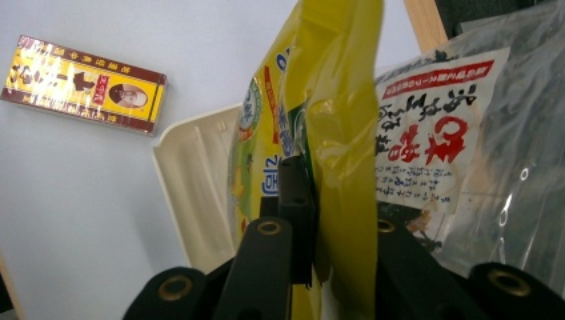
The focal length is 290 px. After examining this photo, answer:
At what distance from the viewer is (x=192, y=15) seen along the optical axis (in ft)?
1.022

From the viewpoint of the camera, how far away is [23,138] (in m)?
0.261

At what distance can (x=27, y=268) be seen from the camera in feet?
0.838

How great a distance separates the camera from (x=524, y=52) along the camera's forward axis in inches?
5.79

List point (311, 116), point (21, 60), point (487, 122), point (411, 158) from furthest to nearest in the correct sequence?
point (21, 60), point (411, 158), point (487, 122), point (311, 116)

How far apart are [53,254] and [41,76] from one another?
0.519 feet

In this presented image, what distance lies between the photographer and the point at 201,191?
29.8cm

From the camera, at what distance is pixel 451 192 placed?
5.79 inches

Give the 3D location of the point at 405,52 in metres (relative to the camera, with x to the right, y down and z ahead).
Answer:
(0.166, -0.144, 0.386)

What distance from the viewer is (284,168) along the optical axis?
9.7 cm

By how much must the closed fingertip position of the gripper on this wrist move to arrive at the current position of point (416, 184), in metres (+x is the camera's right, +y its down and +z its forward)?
(0.069, 0.008, 0.054)

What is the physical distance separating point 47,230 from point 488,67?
36.3cm

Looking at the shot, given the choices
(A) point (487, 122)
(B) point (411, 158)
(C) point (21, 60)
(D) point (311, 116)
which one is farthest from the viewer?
(C) point (21, 60)

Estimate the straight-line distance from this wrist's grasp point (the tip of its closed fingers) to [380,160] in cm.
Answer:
10.4

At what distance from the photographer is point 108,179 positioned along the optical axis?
0.911 feet

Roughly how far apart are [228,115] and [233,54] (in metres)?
0.087

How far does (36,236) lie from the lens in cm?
25.9

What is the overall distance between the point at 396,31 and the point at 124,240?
0.408 meters

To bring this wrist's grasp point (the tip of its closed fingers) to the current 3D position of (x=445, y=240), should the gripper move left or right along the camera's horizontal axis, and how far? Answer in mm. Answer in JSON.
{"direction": "right", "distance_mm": 71}

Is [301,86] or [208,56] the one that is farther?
[208,56]

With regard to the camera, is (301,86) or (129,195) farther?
(129,195)

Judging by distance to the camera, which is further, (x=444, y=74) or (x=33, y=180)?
(x=33, y=180)

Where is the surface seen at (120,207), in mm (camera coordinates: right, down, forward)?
(-156, 46, 279)

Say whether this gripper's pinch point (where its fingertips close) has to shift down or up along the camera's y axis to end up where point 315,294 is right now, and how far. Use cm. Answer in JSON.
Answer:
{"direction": "down", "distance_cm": 3.2}

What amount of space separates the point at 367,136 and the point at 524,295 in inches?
1.61

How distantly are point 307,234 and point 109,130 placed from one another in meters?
0.272

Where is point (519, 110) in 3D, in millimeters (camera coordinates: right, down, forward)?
(111, -24, 135)
